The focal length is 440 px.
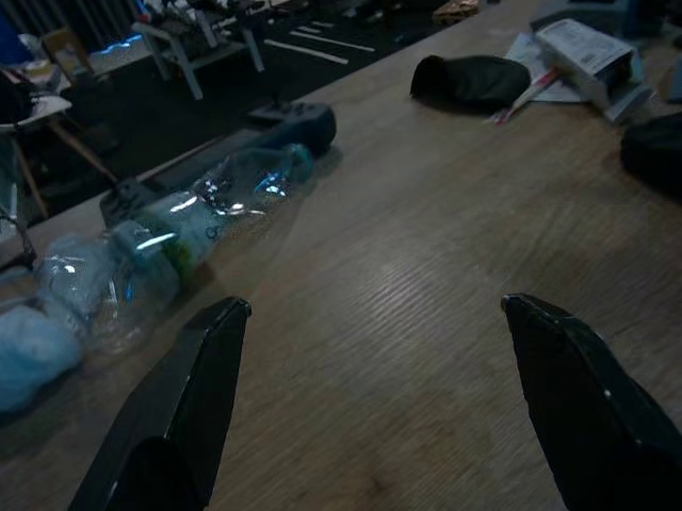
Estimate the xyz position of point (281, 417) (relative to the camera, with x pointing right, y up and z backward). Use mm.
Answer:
(-31, -78, -208)

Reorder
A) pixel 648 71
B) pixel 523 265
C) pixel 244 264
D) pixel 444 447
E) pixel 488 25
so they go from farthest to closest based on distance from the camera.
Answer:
pixel 488 25 > pixel 648 71 > pixel 244 264 > pixel 523 265 > pixel 444 447

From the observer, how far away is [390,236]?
291 millimetres

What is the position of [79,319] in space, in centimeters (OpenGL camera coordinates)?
(-15.7, -3.9, -25.7)

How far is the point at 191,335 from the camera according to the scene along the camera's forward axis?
83 mm

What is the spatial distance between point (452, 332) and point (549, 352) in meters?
0.137

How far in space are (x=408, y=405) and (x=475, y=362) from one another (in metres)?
0.038

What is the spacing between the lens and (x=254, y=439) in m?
0.203

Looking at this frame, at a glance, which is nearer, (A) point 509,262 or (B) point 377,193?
(A) point 509,262

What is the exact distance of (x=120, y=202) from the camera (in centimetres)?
33.8

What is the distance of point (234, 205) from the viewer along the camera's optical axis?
0.301 meters

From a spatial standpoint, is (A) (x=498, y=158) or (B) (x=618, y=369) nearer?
(B) (x=618, y=369)

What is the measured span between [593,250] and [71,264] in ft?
0.966

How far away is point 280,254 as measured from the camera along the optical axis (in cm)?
30.3

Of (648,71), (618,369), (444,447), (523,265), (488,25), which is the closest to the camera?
(618,369)

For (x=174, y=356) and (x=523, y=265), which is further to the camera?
(x=523, y=265)

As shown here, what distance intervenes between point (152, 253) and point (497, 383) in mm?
195

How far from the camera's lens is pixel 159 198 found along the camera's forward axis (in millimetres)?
322

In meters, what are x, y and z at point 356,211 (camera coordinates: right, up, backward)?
(0.007, 0.031, -0.322)

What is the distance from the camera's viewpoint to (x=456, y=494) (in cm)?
16.6

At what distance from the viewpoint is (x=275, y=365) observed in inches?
9.13

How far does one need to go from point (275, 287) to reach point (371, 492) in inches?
5.46

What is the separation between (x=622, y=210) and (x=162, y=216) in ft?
0.896
